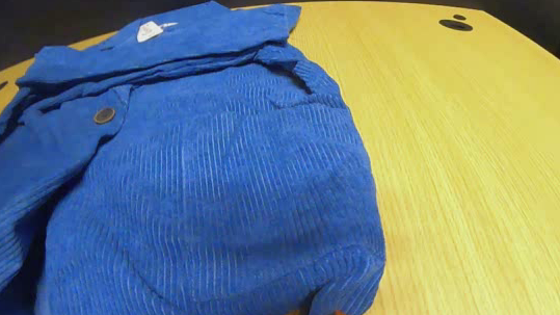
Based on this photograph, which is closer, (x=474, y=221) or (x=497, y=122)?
(x=474, y=221)

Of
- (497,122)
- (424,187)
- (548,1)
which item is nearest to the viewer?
(424,187)

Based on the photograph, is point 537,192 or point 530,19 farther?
point 530,19

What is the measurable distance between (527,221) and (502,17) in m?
0.641

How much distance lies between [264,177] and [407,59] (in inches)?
9.82

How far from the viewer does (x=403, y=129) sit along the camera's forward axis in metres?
0.249

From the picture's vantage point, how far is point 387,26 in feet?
1.430

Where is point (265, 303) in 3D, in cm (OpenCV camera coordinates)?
(-0.8, 7.8, 14.5)

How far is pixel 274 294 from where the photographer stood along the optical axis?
0.147 m

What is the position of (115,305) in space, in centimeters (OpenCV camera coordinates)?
(-9.0, 8.4, 14.5)

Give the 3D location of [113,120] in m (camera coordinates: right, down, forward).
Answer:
(-0.156, -0.043, 0.285)

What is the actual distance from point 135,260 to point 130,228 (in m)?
0.026

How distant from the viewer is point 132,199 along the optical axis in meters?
0.203

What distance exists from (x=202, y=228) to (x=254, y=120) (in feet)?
0.354

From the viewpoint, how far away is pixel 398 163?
222 millimetres

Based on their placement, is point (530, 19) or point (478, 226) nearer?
point (478, 226)

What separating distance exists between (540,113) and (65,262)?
0.419 m

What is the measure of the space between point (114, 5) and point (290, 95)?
0.515 meters

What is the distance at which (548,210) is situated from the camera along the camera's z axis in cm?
17.3

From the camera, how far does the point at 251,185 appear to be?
20.2 centimetres

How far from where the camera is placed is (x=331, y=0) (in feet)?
1.843

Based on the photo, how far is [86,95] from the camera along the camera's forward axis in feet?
1.089

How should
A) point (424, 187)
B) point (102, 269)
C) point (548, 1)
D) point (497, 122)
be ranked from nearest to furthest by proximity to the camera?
point (102, 269) → point (424, 187) → point (497, 122) → point (548, 1)
